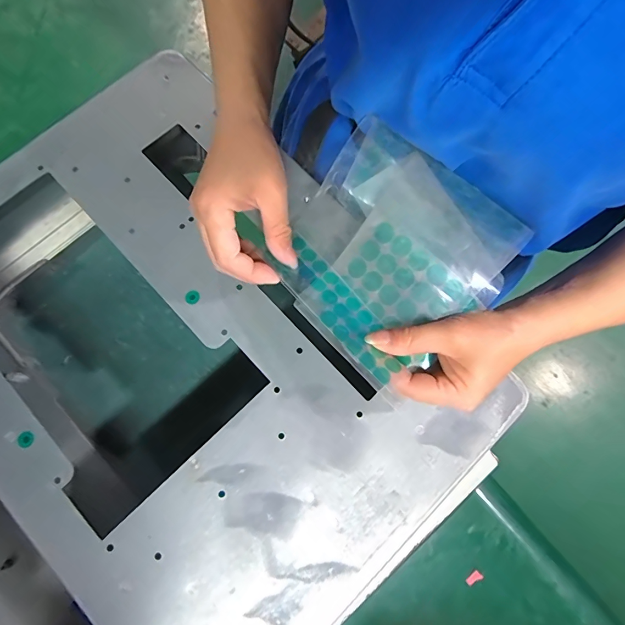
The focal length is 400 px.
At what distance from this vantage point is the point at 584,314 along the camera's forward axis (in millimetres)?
267

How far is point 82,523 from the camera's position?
0.960 ft

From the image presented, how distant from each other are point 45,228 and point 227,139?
306 mm

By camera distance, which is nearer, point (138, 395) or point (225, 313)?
point (225, 313)

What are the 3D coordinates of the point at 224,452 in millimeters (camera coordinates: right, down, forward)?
(-66, 106, 304)

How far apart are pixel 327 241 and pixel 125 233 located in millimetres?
172

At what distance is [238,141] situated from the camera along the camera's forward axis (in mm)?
258

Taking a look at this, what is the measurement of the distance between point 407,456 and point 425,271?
14.2 centimetres

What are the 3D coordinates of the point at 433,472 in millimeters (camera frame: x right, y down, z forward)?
(92, 122, 305)

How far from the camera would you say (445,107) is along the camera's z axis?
206mm

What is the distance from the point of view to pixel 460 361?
25.4 cm

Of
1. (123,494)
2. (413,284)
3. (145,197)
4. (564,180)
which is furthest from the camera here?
(123,494)

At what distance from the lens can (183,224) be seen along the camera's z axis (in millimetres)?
344

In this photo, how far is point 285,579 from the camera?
0.940 feet

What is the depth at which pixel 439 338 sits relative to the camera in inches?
10.17

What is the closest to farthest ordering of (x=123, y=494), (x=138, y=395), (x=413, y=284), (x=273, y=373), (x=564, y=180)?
(x=564, y=180), (x=413, y=284), (x=273, y=373), (x=123, y=494), (x=138, y=395)

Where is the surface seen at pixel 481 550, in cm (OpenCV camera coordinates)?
(17.5, 24.7, 41.7)

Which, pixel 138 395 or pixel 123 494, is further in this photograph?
pixel 138 395

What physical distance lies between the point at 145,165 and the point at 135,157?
12 millimetres

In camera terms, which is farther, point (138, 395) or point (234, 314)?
point (138, 395)

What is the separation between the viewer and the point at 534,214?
0.254 meters

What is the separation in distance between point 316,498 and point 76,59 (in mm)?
1769

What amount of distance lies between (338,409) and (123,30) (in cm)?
183.9
